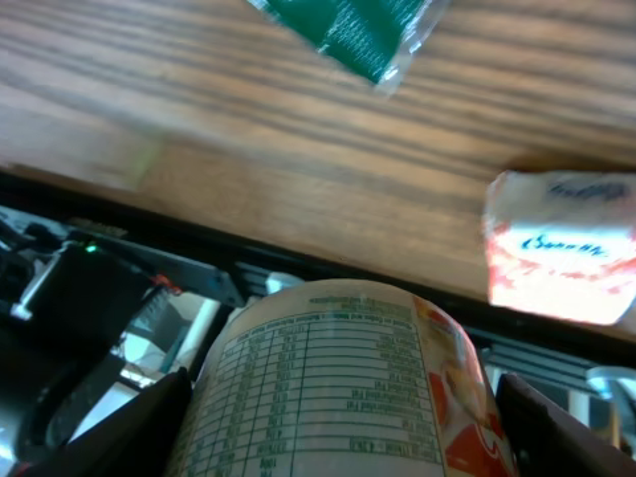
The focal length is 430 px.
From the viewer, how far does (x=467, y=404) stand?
7.1 centimetres

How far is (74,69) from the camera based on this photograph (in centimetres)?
19.8

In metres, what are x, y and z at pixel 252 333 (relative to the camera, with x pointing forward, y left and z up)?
(0.083, 0.012, -0.018)

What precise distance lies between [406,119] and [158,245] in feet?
0.652

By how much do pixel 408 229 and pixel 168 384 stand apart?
6.07 inches

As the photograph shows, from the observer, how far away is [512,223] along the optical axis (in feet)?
0.482

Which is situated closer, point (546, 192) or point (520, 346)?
point (546, 192)

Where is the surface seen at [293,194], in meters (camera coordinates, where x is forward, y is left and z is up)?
(0.224, 0.012, 0.023)

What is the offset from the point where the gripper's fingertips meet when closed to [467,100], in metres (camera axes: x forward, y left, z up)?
(0.045, -0.044, 0.080)

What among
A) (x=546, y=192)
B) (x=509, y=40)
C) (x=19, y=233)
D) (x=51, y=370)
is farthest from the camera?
(x=19, y=233)

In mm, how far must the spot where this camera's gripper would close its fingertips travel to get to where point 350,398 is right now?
31

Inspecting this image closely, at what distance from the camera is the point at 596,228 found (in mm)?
135

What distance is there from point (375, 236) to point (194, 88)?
4.53 inches

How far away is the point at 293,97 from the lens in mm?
166

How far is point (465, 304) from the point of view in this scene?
25.5cm

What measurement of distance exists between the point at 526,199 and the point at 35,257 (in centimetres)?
33.8

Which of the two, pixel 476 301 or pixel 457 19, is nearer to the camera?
pixel 457 19

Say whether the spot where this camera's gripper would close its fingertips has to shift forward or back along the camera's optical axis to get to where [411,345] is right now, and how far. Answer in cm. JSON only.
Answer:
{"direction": "back", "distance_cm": 2.0}

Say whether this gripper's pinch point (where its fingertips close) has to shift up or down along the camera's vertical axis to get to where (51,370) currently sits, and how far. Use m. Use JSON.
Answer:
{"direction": "down", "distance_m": 0.038}

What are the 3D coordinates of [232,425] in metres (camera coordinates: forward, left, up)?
(0.067, 0.013, -0.029)

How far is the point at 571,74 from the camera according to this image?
0.393 ft

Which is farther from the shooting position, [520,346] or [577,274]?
[520,346]

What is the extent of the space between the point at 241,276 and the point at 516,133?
199 millimetres

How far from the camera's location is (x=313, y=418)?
6.3 centimetres

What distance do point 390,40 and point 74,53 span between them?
147 millimetres

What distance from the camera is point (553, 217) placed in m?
0.141

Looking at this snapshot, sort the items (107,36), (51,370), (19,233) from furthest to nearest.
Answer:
1. (19,233)
2. (51,370)
3. (107,36)
